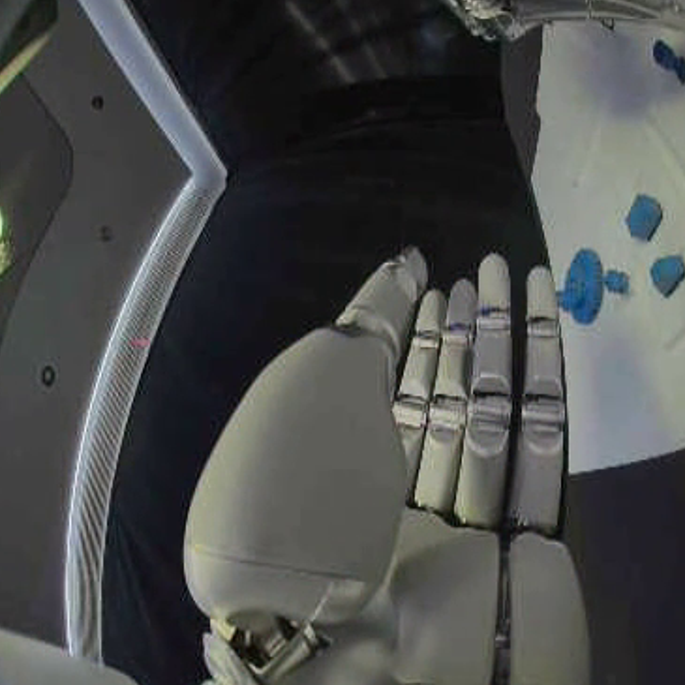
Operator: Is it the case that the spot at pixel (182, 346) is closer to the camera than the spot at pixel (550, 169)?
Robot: No.
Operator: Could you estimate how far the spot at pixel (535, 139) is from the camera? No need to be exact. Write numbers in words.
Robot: Twenty-eight centimetres.
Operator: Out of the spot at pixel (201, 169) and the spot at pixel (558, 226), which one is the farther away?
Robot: The spot at pixel (201, 169).
